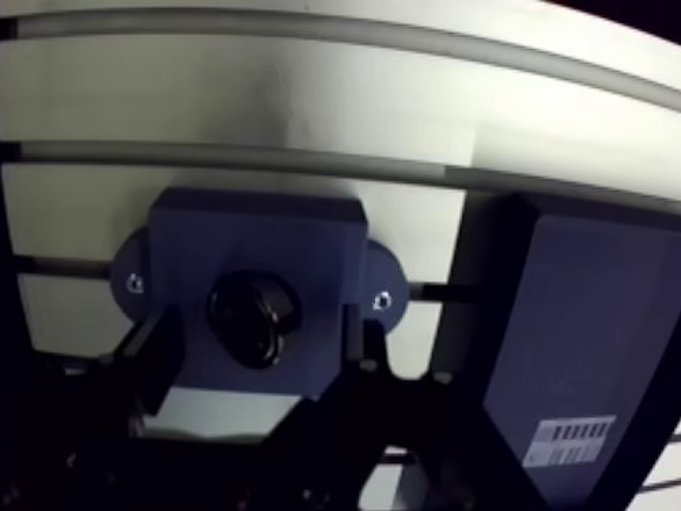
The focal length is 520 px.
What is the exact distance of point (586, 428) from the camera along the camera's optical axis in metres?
0.250

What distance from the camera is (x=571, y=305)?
0.708 ft

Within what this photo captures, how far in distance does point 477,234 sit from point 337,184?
0.060 metres

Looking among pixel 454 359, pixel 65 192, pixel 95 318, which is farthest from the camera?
pixel 454 359

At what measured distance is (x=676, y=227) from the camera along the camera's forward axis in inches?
7.17

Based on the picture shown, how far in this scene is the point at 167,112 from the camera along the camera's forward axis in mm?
177

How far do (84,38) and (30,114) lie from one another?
0.123 feet

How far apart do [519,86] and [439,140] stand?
0.038 metres

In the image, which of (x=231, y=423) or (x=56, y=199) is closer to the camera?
(x=56, y=199)

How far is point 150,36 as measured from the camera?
6.49 inches

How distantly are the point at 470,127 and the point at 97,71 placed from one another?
141mm

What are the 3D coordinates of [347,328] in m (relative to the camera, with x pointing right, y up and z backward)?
(0.002, -0.022, -0.155)

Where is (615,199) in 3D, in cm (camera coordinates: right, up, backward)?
(11.9, 2.5, -20.3)

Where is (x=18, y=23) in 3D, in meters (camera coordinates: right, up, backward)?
(-0.129, 0.093, -0.163)

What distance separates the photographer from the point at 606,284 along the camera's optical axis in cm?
21.3

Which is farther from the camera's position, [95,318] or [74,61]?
[95,318]

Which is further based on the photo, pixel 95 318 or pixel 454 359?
pixel 454 359

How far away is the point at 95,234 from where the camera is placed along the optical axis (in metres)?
0.194

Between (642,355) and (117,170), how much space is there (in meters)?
0.258

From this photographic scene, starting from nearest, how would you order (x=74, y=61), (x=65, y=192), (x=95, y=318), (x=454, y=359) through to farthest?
(x=74, y=61) → (x=65, y=192) → (x=95, y=318) → (x=454, y=359)

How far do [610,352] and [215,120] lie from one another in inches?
8.20

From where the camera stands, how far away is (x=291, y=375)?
196mm

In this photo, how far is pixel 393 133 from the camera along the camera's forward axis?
18.6 cm
